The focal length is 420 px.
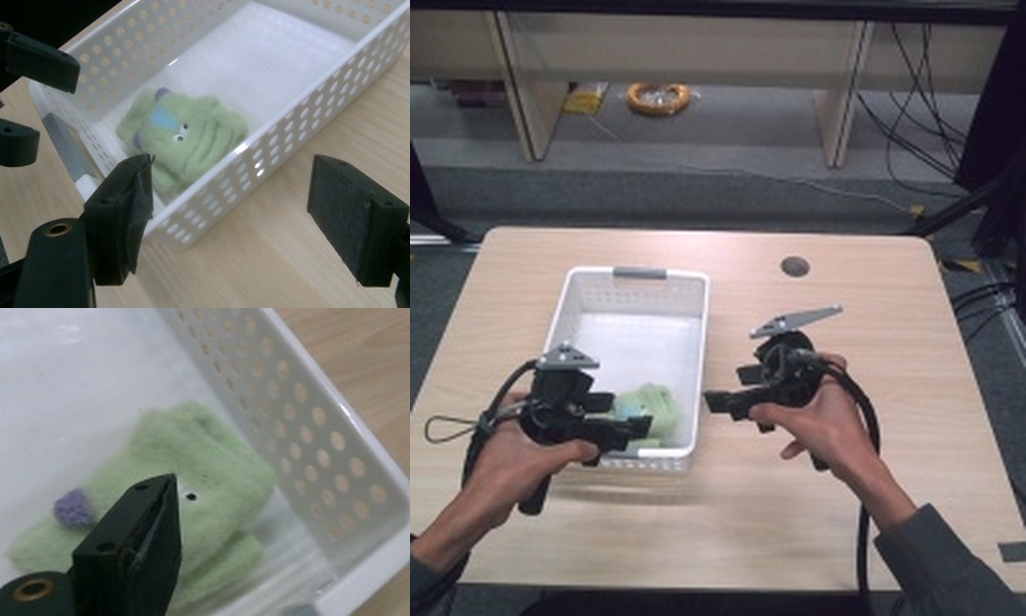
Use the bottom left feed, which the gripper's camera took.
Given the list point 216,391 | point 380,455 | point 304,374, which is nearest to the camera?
point 380,455

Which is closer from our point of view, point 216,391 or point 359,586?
point 359,586

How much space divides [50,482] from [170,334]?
0.13 m

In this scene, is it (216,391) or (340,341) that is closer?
(216,391)

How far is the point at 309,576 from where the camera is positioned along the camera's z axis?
0.722 feet

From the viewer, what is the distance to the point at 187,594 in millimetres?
190

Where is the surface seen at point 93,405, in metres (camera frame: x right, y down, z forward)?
(-0.064, -0.033, 0.259)

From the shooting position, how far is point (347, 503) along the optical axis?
19.5cm

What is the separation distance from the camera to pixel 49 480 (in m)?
0.23

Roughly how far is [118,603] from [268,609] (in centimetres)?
15.6

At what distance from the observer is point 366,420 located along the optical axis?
0.920 feet

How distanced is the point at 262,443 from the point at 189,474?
6.5 cm

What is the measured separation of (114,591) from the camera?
71mm

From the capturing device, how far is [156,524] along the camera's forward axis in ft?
0.28

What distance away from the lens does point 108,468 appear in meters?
0.19

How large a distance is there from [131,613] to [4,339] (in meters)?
0.25

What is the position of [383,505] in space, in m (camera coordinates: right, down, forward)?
(0.078, 0.019, 0.172)

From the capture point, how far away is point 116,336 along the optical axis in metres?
0.29

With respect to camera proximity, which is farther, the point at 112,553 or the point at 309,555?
the point at 309,555

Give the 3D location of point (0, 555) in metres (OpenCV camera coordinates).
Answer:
(-0.095, 0.045, 0.213)

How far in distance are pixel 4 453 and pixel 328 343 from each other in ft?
0.75

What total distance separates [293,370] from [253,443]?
0.07 meters

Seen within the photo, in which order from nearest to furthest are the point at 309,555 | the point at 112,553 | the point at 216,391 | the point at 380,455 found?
the point at 112,553 → the point at 380,455 → the point at 309,555 → the point at 216,391
